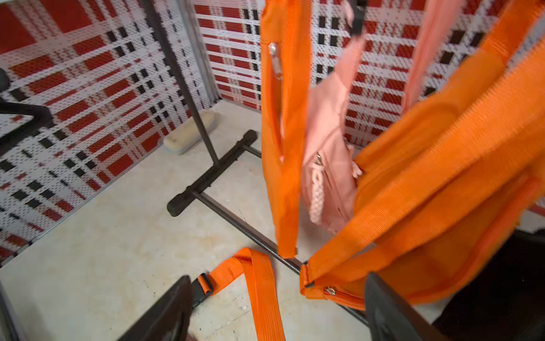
| depth of the spot at x=296, y=286 | 38.1 cm |
| the spot at x=83, y=283 distance from lens | 41.4 cm |
| 3D dist the spot at x=38, y=304 to the spot at x=296, y=286 | 49.3 cm |
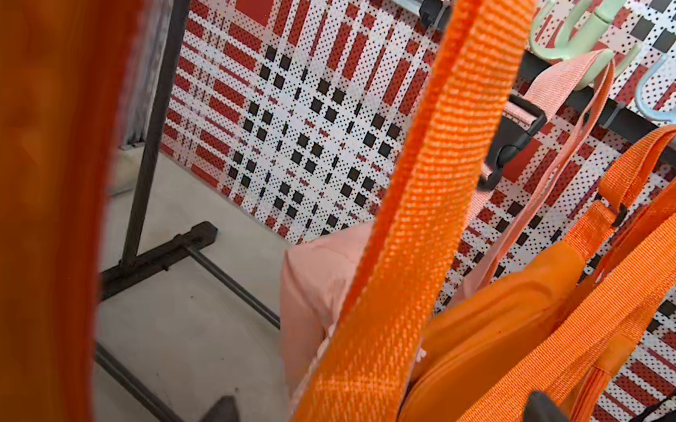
| depth of the spot at x=322, y=196 | 75.5 cm |
| the spot at x=254, y=201 distance from lens | 82.1 cm |
| 3D dist the spot at x=322, y=196 to the spot at x=254, y=201 | 15.2 cm |
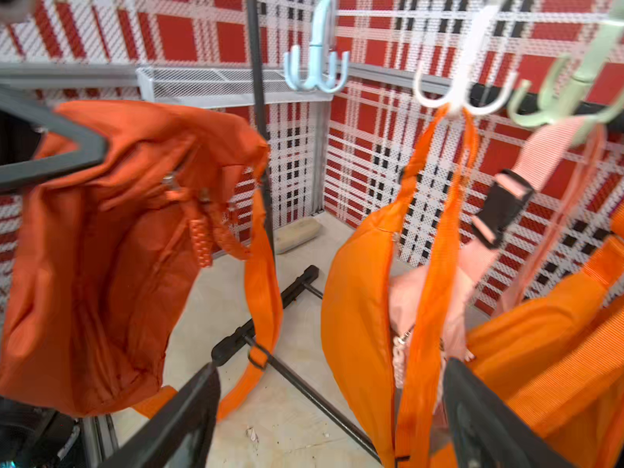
| depth of the spot at x=346, y=136 | 82.2 cm |
| the spot at x=78, y=331 distance from lens | 19.3 cm |
| 3D dist the spot at x=106, y=221 to the spot at x=151, y=88 | 40.7 cm |
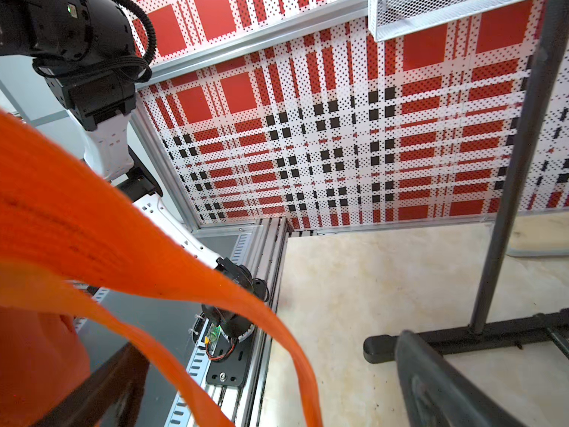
| depth of the spot at x=103, y=30 | 18.7 cm |
| the spot at x=283, y=382 distance from lens | 40.8 cm |
| 3D dist the spot at x=283, y=382 to the spot at x=98, y=20 | 47.4 cm |
